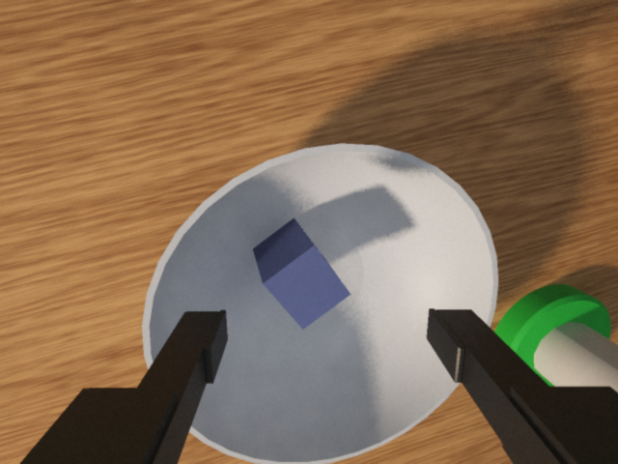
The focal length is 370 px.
The distance separating the block near 298,275 and the spot at 14,71 is roughly 16 cm.
In camera coordinates, the spot at 348,346 has a depth of 25 cm.
The range from the camera to the block near 298,275 is 18 cm.
Comparing how far the spot at 14,71 and the spot at 262,358 are from the camera, the nearer is the spot at 14,71.
Measured from the camera, the bowl near 360,344 is 25 cm away.
Measured from the camera, the spot at 453,129 is 23 cm away.
The distance between the lens and the spot at 495,64 is 22 cm.
